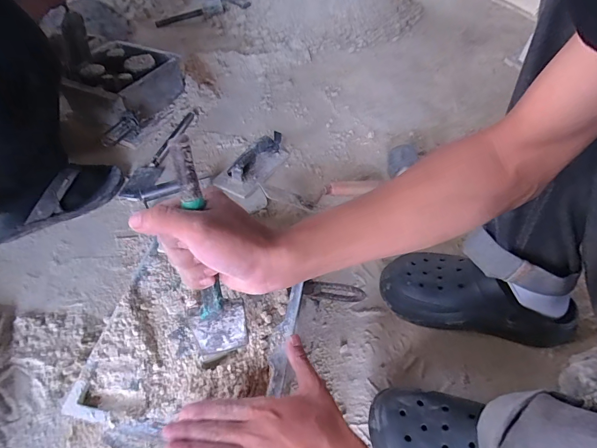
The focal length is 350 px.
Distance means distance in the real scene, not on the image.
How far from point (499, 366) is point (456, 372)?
0.067 meters

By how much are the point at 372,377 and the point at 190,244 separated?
0.380 meters

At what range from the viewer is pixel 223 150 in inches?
32.17

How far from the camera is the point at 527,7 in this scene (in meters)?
1.445

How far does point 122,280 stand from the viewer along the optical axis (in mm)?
614

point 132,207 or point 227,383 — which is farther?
point 132,207

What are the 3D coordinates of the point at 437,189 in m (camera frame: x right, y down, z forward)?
(0.122, -0.031, 0.310)

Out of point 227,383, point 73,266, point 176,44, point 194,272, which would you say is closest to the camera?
point 194,272

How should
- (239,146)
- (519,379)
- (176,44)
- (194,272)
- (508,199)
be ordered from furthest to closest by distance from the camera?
(176,44) → (239,146) → (519,379) → (508,199) → (194,272)

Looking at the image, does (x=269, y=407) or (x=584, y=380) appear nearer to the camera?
(x=269, y=407)

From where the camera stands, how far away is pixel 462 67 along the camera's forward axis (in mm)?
1113

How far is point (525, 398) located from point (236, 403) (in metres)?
0.273

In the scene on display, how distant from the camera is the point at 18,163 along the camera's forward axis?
0.505 metres

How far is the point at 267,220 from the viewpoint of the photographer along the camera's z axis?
69.0 centimetres

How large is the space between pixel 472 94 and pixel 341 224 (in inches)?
37.18

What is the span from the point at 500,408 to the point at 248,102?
87.2 centimetres

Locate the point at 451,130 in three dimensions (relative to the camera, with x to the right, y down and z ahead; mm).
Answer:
(403, -246, 932)

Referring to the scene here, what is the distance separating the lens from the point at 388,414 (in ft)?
1.365

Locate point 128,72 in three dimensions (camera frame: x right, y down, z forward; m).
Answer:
(-0.402, -0.357, 0.817)

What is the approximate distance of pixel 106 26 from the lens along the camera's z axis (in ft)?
3.805

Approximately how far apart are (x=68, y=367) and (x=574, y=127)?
66.9 centimetres

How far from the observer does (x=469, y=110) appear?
0.975m
